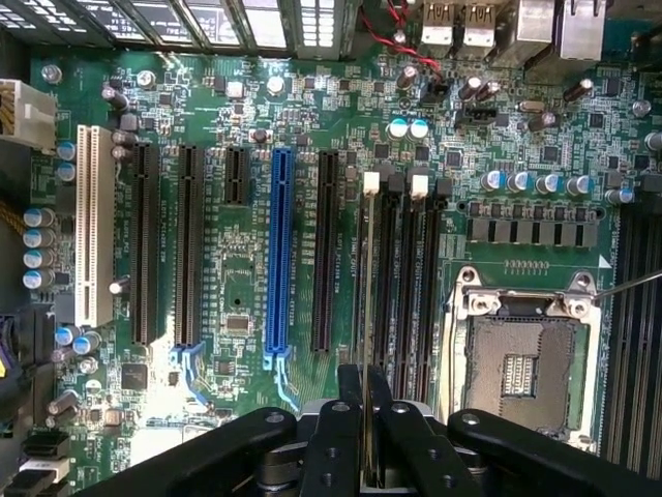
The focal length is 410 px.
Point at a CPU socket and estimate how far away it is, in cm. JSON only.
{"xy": [522, 357], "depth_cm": 19.3}
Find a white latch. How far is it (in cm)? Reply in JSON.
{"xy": [371, 185], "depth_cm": 17.0}
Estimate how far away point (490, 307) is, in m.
0.19
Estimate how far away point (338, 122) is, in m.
0.19
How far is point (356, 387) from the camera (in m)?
0.13
